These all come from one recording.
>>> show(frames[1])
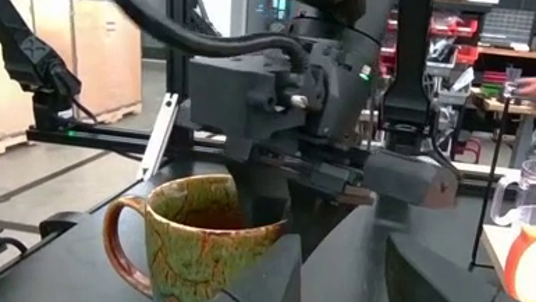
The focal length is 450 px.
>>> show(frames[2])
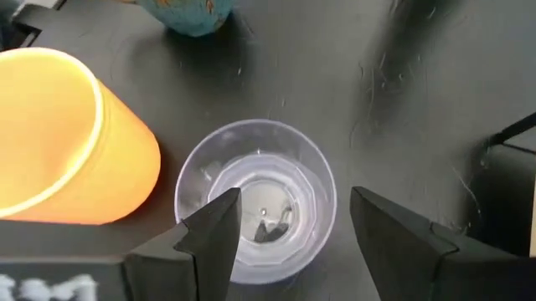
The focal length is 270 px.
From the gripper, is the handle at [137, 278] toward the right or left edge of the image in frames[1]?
left
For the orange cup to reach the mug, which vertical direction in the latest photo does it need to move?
up
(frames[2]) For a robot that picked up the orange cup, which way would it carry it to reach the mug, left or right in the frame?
right
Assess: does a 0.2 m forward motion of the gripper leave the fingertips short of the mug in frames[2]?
no
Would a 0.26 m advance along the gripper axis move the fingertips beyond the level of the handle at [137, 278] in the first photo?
yes
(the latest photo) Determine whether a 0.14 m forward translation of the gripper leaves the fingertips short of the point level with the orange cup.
no
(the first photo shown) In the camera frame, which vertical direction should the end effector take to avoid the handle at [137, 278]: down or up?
up
